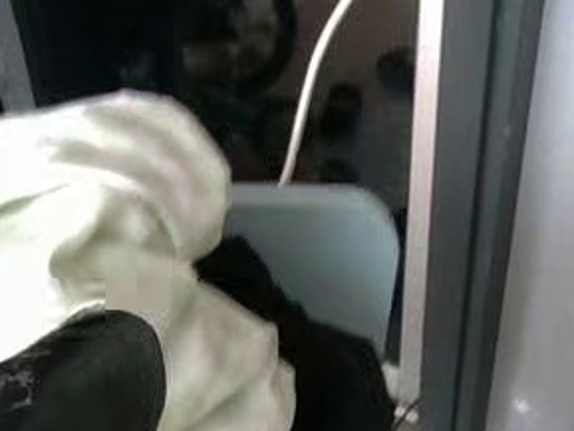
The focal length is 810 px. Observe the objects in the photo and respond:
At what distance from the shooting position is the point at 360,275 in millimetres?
509

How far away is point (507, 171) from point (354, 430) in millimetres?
500

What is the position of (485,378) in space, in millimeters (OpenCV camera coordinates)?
(242, 198, 950)

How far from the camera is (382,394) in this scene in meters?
0.42

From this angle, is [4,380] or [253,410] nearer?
[4,380]

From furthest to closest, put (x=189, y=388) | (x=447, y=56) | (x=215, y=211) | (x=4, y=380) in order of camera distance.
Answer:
(x=447, y=56) → (x=215, y=211) → (x=189, y=388) → (x=4, y=380)

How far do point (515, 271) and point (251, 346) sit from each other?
0.62 metres

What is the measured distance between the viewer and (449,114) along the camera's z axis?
0.81m

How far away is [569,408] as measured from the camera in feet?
2.96

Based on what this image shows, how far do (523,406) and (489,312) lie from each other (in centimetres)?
13.6

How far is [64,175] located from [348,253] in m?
0.23

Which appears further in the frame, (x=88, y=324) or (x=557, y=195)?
(x=557, y=195)

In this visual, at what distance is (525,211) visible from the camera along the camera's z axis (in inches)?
33.87

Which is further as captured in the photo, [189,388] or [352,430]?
[352,430]

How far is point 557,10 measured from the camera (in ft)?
2.52

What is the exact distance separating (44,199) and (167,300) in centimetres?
6.1

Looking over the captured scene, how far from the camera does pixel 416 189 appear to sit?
985mm

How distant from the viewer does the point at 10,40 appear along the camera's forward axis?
1152 mm

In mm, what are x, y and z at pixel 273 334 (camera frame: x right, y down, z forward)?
(-6, 52, 345)

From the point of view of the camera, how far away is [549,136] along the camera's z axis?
81.7cm

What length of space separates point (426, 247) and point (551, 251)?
0.16 meters

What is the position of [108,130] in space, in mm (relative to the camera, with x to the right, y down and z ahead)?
(-75, -35, 358)

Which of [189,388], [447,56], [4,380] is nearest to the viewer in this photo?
[4,380]
